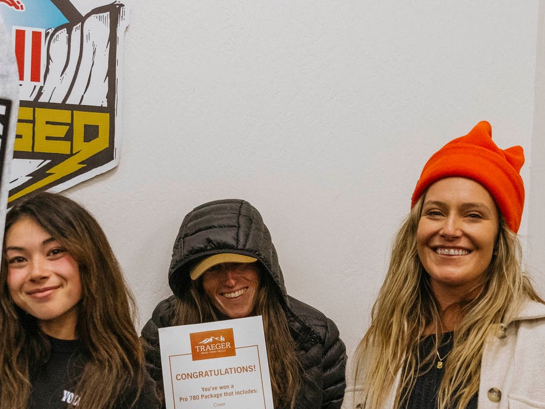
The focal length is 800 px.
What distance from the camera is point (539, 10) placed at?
7.30ft

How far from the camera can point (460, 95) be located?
2164 millimetres

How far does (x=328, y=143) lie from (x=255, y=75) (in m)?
0.25

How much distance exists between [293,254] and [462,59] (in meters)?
0.69

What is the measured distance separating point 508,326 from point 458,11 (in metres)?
1.06

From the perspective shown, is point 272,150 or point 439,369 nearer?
point 439,369

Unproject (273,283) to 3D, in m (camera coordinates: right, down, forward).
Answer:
(0.00, 0.18, 1.76)

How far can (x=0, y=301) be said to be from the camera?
118 centimetres

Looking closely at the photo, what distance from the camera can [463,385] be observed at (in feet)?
4.47

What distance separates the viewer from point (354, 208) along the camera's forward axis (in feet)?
6.85

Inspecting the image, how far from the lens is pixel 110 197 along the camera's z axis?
1.90 meters

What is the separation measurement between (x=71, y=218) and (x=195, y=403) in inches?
22.2

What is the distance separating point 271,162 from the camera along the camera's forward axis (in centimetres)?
202

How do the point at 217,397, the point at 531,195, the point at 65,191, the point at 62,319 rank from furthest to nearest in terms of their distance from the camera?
1. the point at 531,195
2. the point at 65,191
3. the point at 217,397
4. the point at 62,319

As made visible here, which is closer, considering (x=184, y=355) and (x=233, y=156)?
(x=184, y=355)

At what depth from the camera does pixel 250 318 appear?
5.29ft

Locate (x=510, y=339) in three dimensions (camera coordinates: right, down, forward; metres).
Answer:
(0.41, 0.23, 1.38)

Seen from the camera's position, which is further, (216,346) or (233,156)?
(233,156)

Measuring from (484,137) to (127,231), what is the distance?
87 cm

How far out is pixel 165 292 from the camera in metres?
1.95

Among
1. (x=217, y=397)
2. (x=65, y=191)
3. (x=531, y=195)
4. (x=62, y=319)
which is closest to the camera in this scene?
(x=62, y=319)

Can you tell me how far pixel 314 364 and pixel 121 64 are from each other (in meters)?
0.84

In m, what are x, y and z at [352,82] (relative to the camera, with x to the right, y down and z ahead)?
(0.20, -0.31, 2.09)
